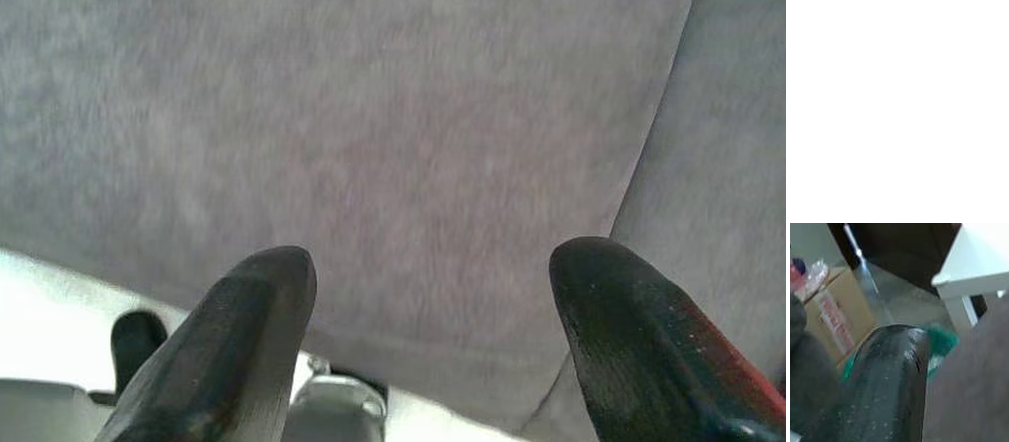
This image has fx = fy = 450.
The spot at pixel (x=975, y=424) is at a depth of 354 mm.
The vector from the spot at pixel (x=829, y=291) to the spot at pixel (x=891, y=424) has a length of 1040 mm.
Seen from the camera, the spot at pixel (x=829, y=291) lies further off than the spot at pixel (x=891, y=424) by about 1021 mm.
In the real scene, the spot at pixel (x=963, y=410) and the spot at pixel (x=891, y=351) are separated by 296 mm, point to point.
